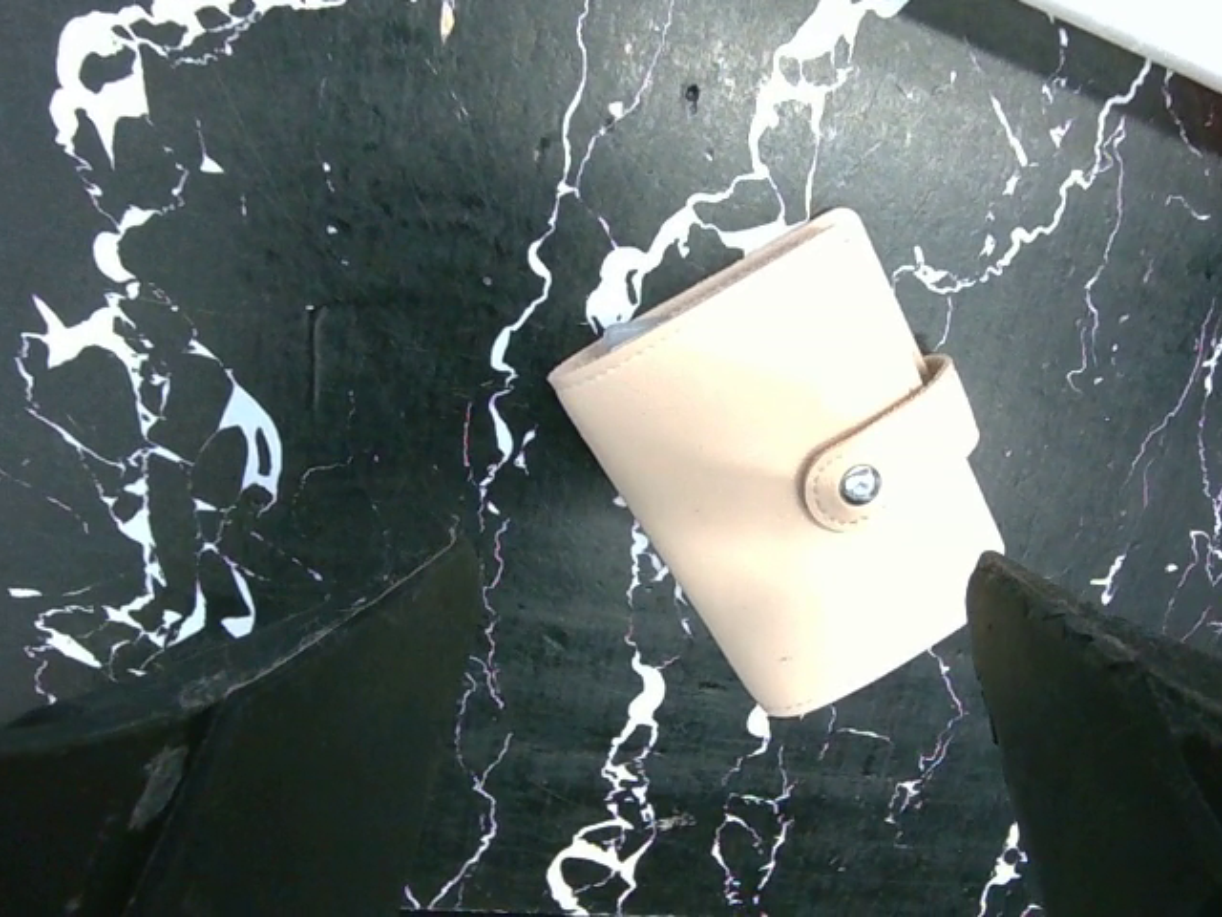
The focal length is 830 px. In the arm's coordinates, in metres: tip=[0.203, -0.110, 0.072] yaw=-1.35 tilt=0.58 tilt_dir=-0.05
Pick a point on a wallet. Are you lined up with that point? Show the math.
Wallet: pixel (778, 467)
Spot straight below the gripper: (690, 495)
Offset right in the image ≈ 0.019 m
Offset up in the image ≈ 0.006 m
Image right, in the arm's axes = (cos(yaw), sin(yaw)) = (cos(-1.35), sin(-1.35)) = (0.219, -0.976)
Image up, in the arm's axes = (-sin(yaw), cos(yaw)) = (0.976, 0.219)
Move = offset right * image right + offset up * image up = 0.019 * (0.219, -0.976) + 0.006 * (0.976, 0.219) = (0.010, -0.017) m
Target = tip + move = (0.203, -0.110) + (0.010, -0.017) = (0.213, -0.127) m
Distance to move = sqrt(0.010^2 + (-0.017)^2) = 0.01972 m
Lined up (within 0.02 m)? 0.01972 < 0.02, so yes
